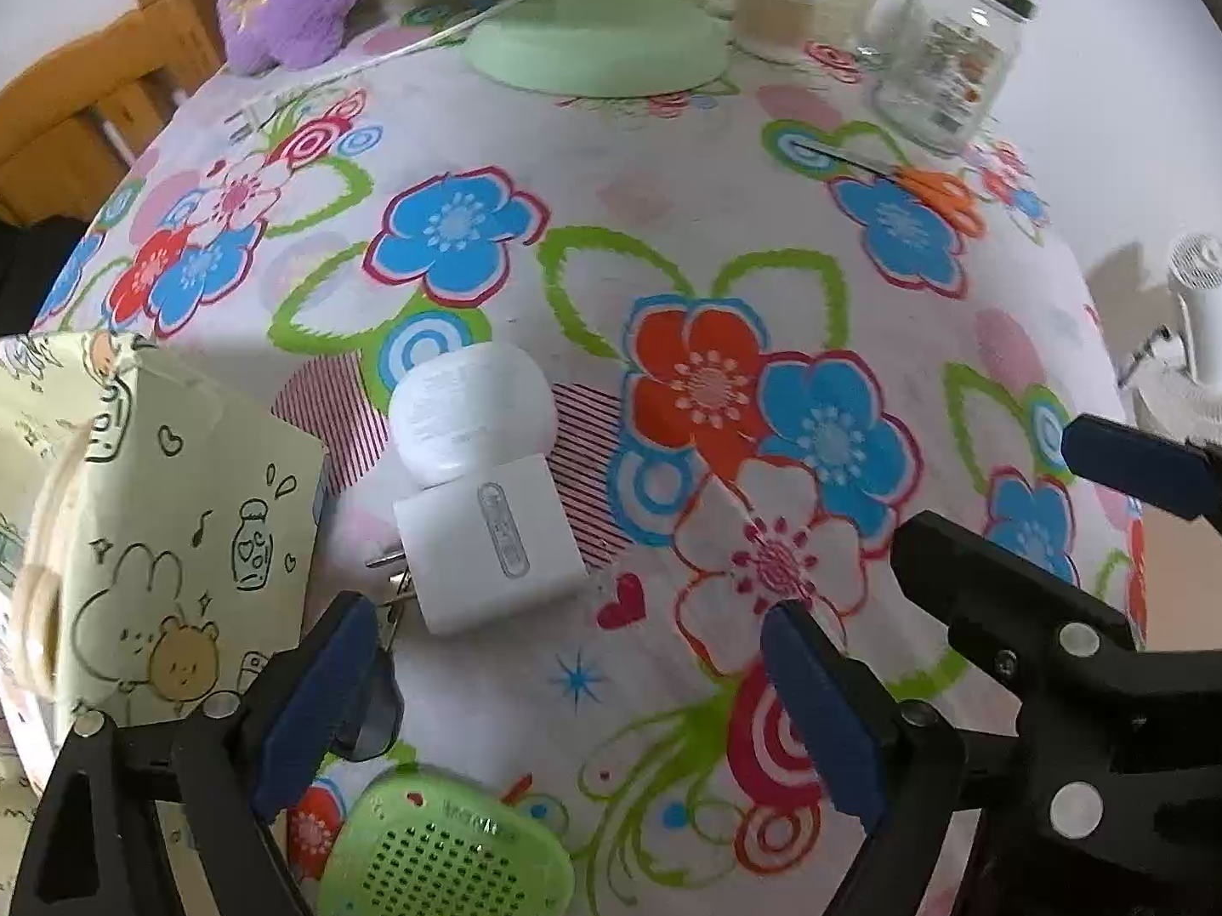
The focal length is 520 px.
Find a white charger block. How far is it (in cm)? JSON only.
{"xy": [491, 549], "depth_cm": 13.6}
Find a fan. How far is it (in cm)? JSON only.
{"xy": [595, 38], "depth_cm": 23.8}
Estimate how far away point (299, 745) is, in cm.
7.2
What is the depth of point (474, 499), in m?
0.140
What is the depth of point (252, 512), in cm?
11.4
